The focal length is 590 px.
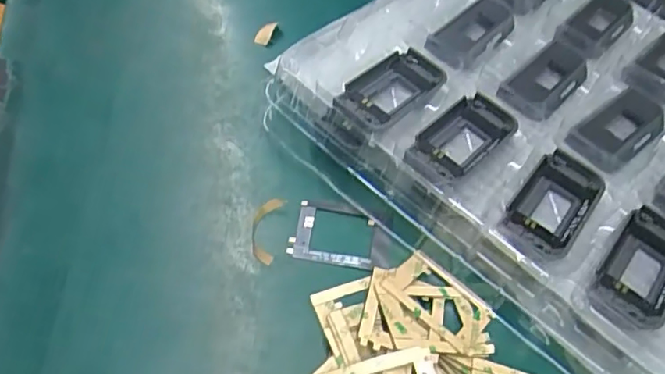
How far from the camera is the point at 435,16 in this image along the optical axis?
1.337 ft

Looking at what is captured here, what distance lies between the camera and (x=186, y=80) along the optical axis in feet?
1.278

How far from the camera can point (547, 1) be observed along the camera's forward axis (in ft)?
1.439

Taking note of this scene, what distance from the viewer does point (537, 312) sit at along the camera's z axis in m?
0.292

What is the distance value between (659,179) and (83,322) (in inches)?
12.88

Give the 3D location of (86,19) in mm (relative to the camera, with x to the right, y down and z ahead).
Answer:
(-175, -119, 420)

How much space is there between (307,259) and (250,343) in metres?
0.056

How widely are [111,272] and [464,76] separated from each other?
0.237 meters

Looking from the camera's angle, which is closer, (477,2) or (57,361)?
(57,361)

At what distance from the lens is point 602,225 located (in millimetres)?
320

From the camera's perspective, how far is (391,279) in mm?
306

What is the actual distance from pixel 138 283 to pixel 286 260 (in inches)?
2.98

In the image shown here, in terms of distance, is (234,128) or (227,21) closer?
(234,128)

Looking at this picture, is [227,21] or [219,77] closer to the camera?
[219,77]

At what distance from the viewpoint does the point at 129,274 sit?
30.3 cm

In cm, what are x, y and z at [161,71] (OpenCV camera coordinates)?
(-11.3, -7.7, 39.1)

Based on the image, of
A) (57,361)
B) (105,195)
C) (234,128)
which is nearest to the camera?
(57,361)

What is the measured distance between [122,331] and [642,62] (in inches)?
14.91

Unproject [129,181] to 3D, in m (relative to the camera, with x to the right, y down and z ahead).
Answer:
(-0.116, -0.003, 0.340)

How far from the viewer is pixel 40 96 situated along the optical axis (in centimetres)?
37.5

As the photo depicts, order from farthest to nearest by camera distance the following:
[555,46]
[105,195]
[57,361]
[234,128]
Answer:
[555,46] > [234,128] > [105,195] > [57,361]

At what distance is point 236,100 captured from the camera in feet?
1.255

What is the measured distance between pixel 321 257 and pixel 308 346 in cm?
5.1
